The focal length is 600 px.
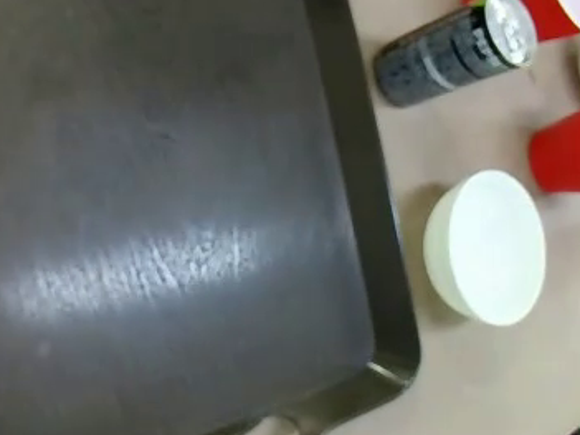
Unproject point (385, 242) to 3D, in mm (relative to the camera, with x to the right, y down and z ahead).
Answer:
(63, 16, 390)

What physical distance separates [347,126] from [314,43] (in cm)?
6.3

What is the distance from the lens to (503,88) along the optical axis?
0.498 metres

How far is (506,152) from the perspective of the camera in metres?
0.488

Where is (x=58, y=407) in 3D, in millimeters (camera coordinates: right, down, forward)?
(-122, 98, 288)

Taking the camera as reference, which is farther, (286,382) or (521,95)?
(521,95)

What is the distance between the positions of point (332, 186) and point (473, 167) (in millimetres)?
137

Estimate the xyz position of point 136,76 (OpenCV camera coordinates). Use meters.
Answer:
(-0.089, -0.082, 0.333)

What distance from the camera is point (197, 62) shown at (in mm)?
355

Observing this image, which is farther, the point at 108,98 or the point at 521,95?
the point at 521,95

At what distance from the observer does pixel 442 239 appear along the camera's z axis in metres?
0.406

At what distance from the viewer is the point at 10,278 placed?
28.3cm

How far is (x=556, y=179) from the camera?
0.487 metres

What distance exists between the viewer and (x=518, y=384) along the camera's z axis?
46.0 cm

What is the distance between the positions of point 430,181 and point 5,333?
30.9 cm

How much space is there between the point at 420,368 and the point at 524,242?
5.03 inches

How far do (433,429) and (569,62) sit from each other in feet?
1.305

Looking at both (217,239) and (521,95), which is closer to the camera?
(217,239)

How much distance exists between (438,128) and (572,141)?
11.7 centimetres

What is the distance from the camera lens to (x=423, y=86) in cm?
40.3

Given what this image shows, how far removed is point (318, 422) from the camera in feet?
1.165
